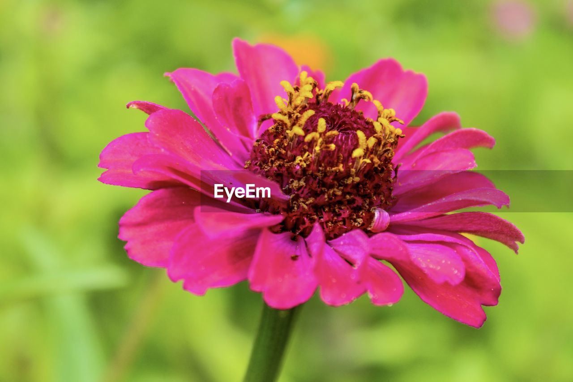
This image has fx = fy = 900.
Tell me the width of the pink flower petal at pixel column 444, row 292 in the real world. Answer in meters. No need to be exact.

Roughly 0.01 m

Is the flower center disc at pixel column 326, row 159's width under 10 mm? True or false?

False

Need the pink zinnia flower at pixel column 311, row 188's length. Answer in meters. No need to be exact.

Roughly 0.06 m

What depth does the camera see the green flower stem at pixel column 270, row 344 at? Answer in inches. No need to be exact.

Roughly 5 in

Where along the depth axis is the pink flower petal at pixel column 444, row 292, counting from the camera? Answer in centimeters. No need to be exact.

Roughly 13 cm

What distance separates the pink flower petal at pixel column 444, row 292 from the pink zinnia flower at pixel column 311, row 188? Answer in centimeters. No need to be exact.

Roughly 3 cm

